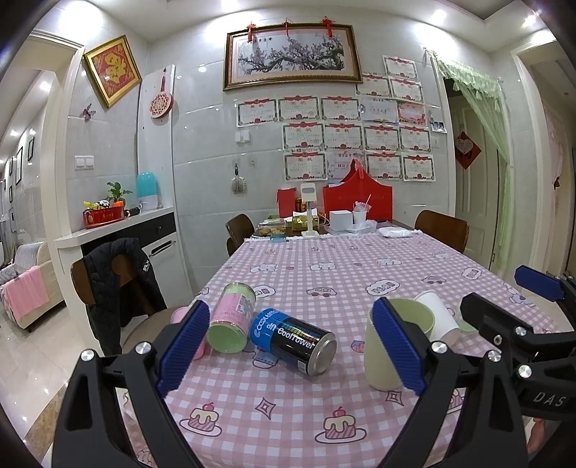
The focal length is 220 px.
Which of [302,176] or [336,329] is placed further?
[302,176]

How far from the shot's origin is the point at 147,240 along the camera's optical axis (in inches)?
46.56

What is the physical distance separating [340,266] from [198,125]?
1.410 m

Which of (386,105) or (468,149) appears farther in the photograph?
(468,149)

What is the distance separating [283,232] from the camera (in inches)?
41.65

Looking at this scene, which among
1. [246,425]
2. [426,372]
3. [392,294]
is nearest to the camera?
[426,372]

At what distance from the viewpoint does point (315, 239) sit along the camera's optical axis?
93.3 centimetres

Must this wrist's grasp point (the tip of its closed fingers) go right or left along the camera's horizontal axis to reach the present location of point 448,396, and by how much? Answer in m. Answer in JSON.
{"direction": "right", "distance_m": 0.051}

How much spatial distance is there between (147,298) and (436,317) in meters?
1.174

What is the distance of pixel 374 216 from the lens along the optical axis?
1.255 meters

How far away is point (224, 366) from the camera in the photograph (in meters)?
0.283

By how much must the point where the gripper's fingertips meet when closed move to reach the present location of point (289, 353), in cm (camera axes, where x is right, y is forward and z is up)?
(-0.1, 12.8, -11.0)

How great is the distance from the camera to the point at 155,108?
1237 millimetres

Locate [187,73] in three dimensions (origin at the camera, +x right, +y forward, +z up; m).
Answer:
(-0.805, 1.225, 1.311)

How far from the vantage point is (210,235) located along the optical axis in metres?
1.551

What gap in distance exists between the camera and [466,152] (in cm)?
170.7

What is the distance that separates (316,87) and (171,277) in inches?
65.86

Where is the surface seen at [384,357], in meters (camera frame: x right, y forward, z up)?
(0.101, 0.197, -0.124)

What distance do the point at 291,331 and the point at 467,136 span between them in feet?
8.748

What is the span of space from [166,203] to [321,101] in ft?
4.389

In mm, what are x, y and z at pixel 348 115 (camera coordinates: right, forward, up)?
(393, 1289, 848)

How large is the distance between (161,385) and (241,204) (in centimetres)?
148.5

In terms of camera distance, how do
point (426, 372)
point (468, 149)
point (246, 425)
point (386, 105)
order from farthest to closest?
point (468, 149) → point (386, 105) → point (246, 425) → point (426, 372)

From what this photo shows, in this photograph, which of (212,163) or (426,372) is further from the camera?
(212,163)

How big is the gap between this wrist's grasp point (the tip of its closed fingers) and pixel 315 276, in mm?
460

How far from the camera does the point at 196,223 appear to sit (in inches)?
60.37

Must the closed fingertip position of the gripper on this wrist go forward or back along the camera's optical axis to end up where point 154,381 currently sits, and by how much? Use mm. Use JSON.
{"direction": "back", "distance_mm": 74}
